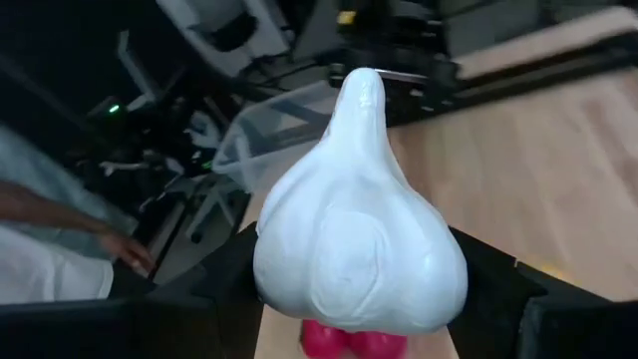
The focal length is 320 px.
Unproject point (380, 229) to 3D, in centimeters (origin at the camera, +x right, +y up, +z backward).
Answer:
(1.3, -1.2, -7.6)

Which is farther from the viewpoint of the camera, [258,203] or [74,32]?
[74,32]

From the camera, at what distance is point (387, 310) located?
7.3 cm

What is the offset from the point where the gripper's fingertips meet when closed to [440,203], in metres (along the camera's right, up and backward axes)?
(0.170, -0.018, -0.400)

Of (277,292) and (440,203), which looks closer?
(277,292)

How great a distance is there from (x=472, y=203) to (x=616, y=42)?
38.8cm

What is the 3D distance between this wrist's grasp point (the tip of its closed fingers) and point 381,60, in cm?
36.8

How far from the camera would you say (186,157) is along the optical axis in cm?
87.7

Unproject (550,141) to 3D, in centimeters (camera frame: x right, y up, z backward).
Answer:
(34.7, 6.1, -49.4)

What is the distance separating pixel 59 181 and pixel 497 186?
229.8 centimetres

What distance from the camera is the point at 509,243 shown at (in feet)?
1.382

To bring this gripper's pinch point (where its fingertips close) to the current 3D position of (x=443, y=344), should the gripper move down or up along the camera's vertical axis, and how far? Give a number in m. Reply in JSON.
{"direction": "down", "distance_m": 0.175}

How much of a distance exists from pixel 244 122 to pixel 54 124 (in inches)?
72.08

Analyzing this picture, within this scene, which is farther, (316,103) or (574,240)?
(316,103)

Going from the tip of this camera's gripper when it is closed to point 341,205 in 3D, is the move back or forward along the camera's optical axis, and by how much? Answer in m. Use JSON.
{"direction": "back", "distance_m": 0.029}

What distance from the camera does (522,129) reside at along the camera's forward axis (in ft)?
1.749

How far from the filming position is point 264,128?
729 mm

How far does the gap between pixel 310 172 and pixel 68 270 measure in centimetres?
77.8

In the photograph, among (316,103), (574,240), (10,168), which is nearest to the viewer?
(574,240)

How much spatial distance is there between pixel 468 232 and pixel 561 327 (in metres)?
0.441

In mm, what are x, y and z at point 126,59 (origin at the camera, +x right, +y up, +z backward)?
(-854, 519, -1371)

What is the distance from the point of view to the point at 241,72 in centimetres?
349.5

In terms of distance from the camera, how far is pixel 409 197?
0.273 ft

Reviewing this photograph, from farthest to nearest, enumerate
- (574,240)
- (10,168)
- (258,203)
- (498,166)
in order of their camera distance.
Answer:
(10,168) > (258,203) > (498,166) > (574,240)

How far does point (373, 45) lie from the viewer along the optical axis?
43.5cm

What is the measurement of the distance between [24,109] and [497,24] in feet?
9.771

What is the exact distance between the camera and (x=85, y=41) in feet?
6.220
